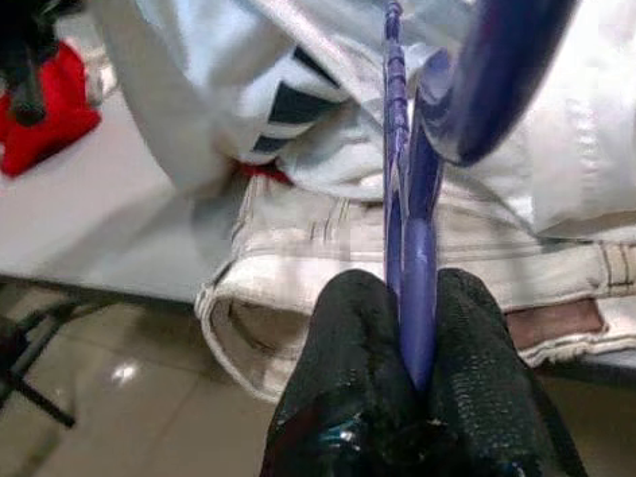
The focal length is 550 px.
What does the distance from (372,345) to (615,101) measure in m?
0.178

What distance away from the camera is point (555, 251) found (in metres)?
0.221

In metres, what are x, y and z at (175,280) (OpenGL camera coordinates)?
(-0.087, -0.026, -0.340)

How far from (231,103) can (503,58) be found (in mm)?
244

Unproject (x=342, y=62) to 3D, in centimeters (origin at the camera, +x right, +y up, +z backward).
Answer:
(1.1, 7.8, -24.3)

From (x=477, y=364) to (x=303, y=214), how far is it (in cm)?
23.9

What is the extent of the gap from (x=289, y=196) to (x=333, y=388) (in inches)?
10.56

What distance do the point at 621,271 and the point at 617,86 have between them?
71 millimetres

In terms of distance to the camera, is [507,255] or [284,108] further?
[284,108]

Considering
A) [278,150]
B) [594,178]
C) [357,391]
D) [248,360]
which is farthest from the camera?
[278,150]

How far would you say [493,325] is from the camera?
0.239 ft

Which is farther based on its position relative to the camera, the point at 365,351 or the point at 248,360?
the point at 248,360

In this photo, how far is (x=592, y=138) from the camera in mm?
199

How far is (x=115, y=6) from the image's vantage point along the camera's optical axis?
25.2cm

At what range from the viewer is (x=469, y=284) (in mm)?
82

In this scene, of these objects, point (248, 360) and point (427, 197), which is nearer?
point (427, 197)

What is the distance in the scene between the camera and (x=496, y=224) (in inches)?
9.21

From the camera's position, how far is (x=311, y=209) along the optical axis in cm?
30.5

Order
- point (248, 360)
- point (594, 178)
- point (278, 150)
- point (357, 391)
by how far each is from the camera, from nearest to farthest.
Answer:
1. point (357, 391)
2. point (594, 178)
3. point (248, 360)
4. point (278, 150)

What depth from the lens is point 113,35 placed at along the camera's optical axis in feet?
0.870

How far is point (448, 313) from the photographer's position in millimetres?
75

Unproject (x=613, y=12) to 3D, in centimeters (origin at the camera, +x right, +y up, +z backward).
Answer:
(11.7, 8.9, -20.9)

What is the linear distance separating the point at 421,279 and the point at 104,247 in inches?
14.95
